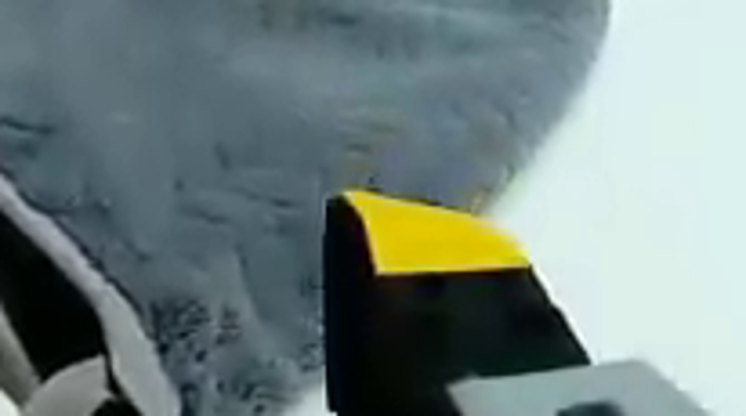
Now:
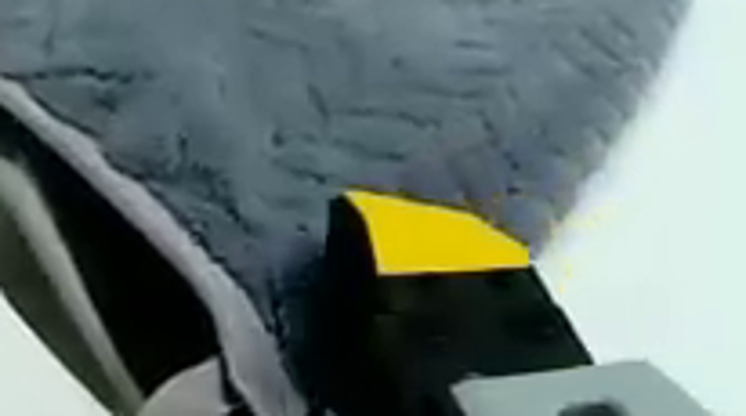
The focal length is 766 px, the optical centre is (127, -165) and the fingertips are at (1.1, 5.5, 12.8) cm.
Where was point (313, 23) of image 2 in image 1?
[222, 82]
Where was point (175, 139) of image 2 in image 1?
[80, 181]
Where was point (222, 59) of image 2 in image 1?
[135, 114]
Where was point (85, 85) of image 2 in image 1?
[8, 133]
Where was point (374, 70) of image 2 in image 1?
[274, 126]
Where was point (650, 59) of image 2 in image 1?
[543, 120]
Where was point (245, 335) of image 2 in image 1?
[129, 341]
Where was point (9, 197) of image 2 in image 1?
out of view
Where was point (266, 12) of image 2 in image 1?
[180, 71]
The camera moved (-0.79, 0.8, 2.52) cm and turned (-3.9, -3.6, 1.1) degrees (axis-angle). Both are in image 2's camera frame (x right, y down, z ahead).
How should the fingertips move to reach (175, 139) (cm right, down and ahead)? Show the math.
Same point in image 1: (80, 181)
Lens distortion: too large to triangulate
Estimated depth ≈ 14.7 cm
Right of the camera ≈ 1.0 cm
Down from the camera ≈ 6.2 cm
Offset = (right, down, depth) − fingertips = (1.0, 6.2, 14.7) − (1.1, 5.5, 12.8) = (-0.1, 0.7, 1.9) cm
Between the fingers? no
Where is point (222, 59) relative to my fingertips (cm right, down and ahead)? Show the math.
Same point in image 1: (135, 114)
Lens distortion: too large to triangulate
Estimated depth ≈ 18.6 cm
Right of the camera ≈ 2.4 cm
Down from the camera ≈ 5.7 cm
Offset = (right, down, depth) − fingertips = (2.4, 5.7, 18.6) − (1.1, 5.5, 12.8) = (1.3, 0.2, 5.8) cm
Between the fingers? no
